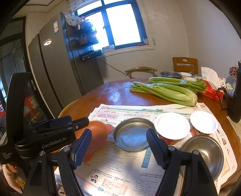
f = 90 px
**Question:** distance camera the newspaper at x=135, y=170
Options: 18.8 cm | 4.1 cm | 8.8 cm
**Answer:** 18.8 cm

**Question:** distance camera the point at x=92, y=115
Options: 128.2 cm | 220.5 cm | 43.3 cm | 74.5 cm
**Answer:** 43.3 cm

**Question:** distance camera the point at x=141, y=155
Options: 31.0 cm | 22.1 cm
**Answer:** 22.1 cm

**Question:** distance camera the point at x=134, y=29
Options: 108.7 cm | 157.3 cm
**Answer:** 108.7 cm

**Question:** distance camera the point at x=88, y=89
Options: 114.6 cm | 71.9 cm | 45.1 cm
**Answer:** 114.6 cm

**Question:** distance camera the point at x=53, y=58
Options: 20.0 cm | 39.5 cm | 10.2 cm | 78.0 cm
**Answer:** 78.0 cm

**Question:** the depth at the point at x=76, y=112?
Options: 82.5 cm | 50.4 cm
**Answer:** 50.4 cm

**Question:** How far from the point at x=53, y=58 is the newspaper at x=135, y=170?
Options: 42.8 cm | 212.4 cm | 124.6 cm | 73.0 cm
**Answer:** 124.6 cm

